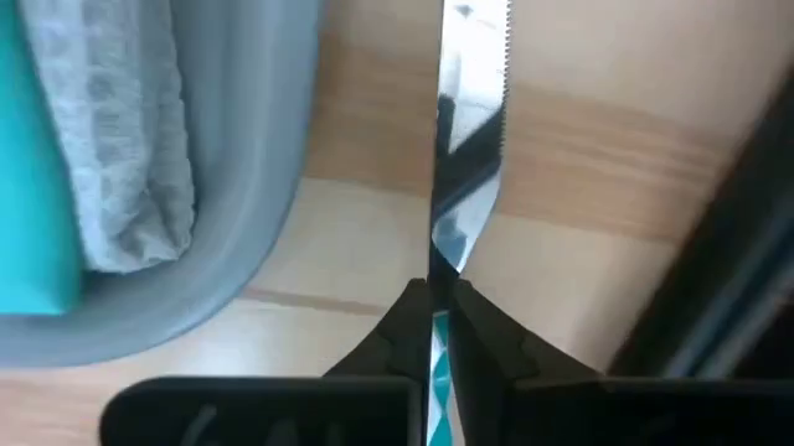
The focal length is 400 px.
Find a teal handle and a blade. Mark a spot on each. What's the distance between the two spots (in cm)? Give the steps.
Teal handle: pixel (40, 237), depth ≈ 8.5 cm
Blade: pixel (475, 29), depth ≈ 9.0 cm
Difference across the image ≈ 10.5 cm
Depth difference = 9.0 − 8.5 = 0.5 cm
Distance = √(difference across the image² + depth difference²) = √(10.5² + 0.5²) = 10.5 cm
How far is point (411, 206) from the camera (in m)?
0.12
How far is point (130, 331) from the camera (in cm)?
10.9
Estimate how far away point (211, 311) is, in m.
0.11
